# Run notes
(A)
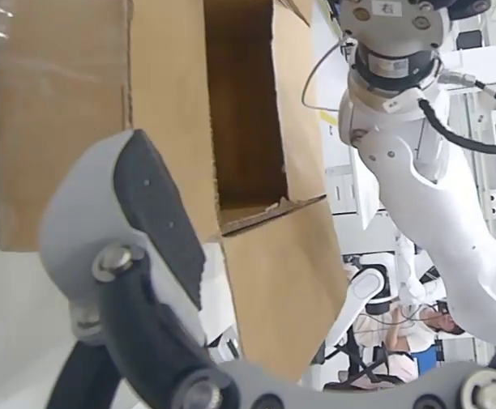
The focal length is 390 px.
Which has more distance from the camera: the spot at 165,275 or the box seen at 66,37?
the box seen at 66,37

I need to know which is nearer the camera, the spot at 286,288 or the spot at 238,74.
the spot at 286,288

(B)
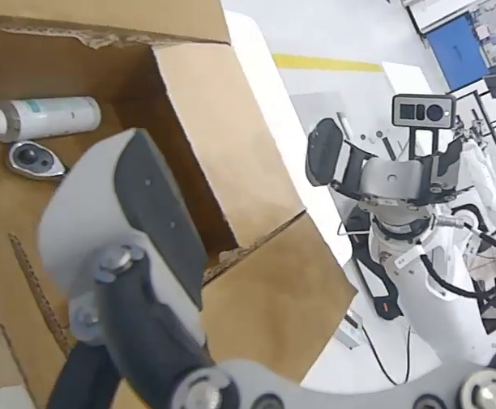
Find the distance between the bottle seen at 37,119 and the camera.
approx. 42 centimeters

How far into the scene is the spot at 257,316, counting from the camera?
approx. 37 centimeters

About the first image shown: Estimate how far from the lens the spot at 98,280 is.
approx. 9 centimeters

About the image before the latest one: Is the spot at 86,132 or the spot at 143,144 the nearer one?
the spot at 143,144

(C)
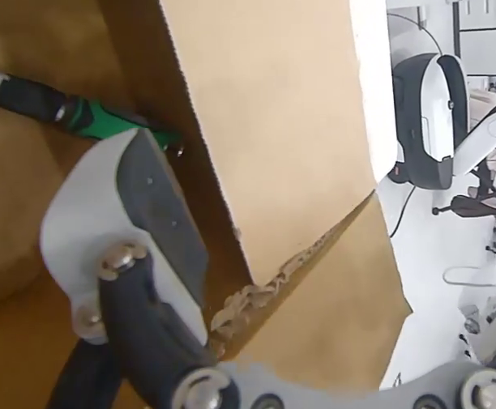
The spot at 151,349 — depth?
approx. 8 centimeters

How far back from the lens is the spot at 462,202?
approx. 251 centimeters

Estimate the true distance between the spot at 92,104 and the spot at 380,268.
approx. 24 centimeters

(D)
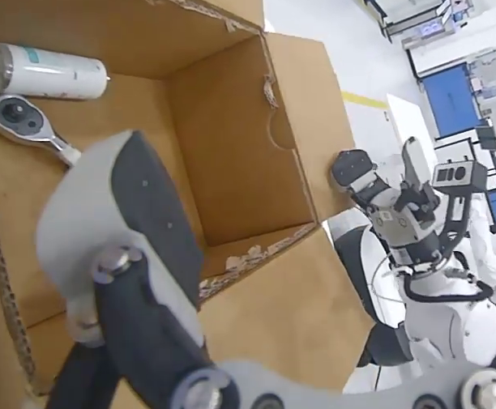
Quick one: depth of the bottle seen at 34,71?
approx. 34 centimeters

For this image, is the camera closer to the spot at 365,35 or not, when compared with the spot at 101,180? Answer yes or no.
no

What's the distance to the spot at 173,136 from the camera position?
approx. 50 centimeters

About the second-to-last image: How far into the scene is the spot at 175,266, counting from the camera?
approx. 10 centimeters

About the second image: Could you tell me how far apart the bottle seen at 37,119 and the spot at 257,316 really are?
approx. 28 centimeters

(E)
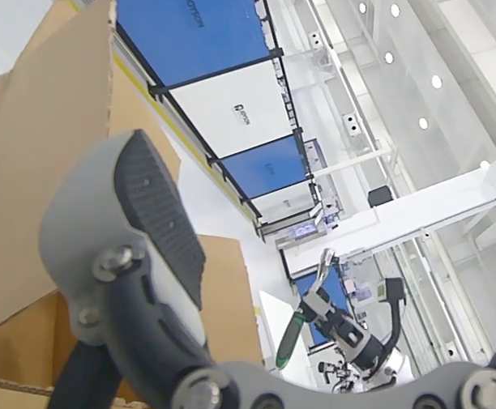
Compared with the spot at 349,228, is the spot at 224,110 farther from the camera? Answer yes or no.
no

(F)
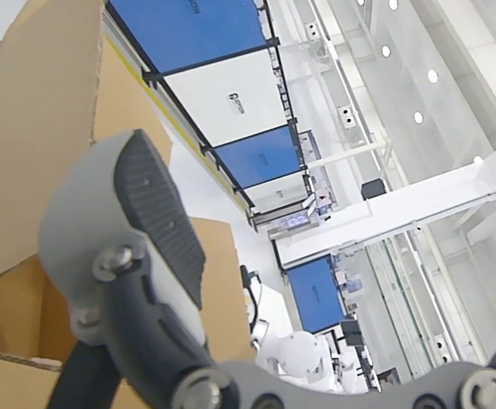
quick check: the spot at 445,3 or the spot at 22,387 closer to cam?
the spot at 22,387

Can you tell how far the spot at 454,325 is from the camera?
approx. 634 centimeters

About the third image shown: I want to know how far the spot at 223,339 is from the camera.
approx. 21 centimeters

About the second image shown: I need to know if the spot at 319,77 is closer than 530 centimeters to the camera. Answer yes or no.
yes

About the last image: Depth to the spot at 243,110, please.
approx. 405 centimeters

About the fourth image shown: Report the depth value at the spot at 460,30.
approx. 517 centimeters

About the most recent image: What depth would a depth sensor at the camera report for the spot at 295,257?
approx. 689 centimeters

